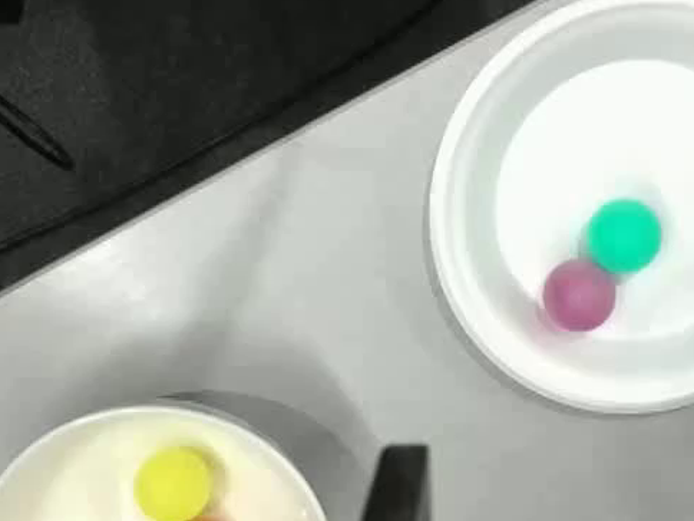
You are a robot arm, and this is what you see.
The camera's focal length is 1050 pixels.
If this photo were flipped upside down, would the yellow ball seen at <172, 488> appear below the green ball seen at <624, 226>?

no

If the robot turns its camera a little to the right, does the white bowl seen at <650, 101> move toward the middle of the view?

yes

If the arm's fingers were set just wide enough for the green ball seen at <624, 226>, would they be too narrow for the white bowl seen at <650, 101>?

yes

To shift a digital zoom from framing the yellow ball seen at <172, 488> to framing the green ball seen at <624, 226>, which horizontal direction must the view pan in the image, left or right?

right

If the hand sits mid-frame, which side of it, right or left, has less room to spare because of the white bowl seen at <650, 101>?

right

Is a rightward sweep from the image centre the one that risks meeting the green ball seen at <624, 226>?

yes

